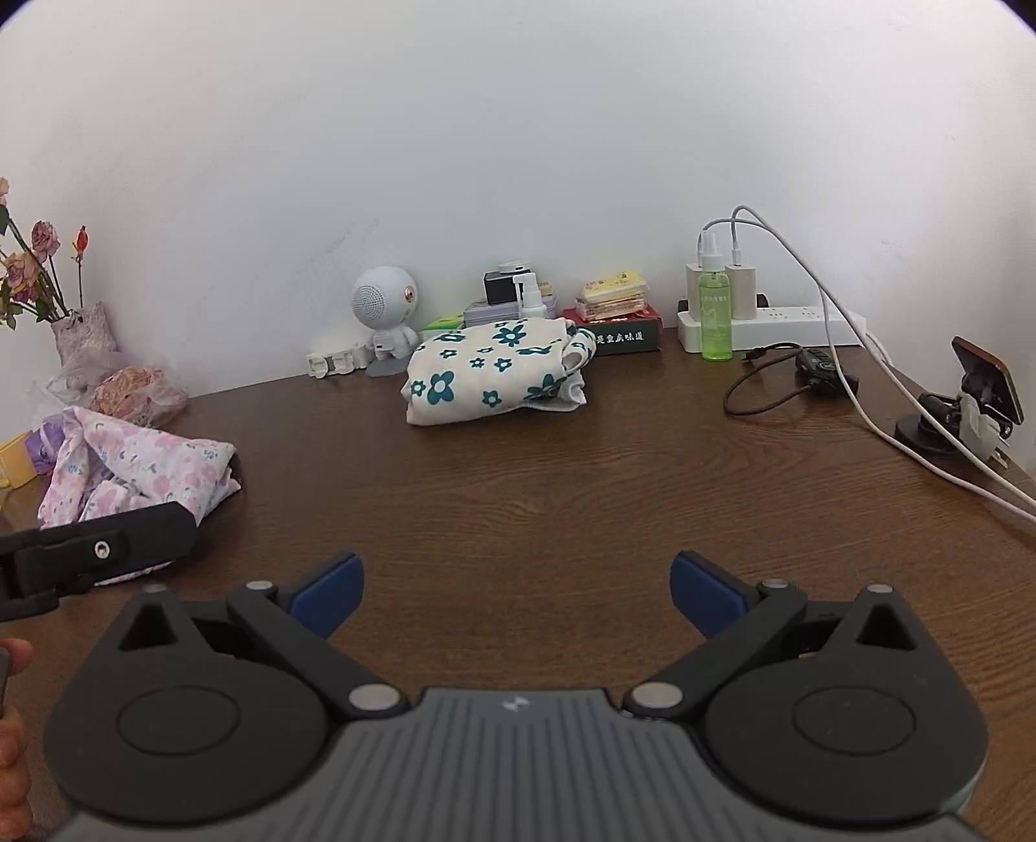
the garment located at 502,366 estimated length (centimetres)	15
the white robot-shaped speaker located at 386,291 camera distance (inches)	21
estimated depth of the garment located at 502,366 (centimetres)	37
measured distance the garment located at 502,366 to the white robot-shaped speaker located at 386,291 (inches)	10
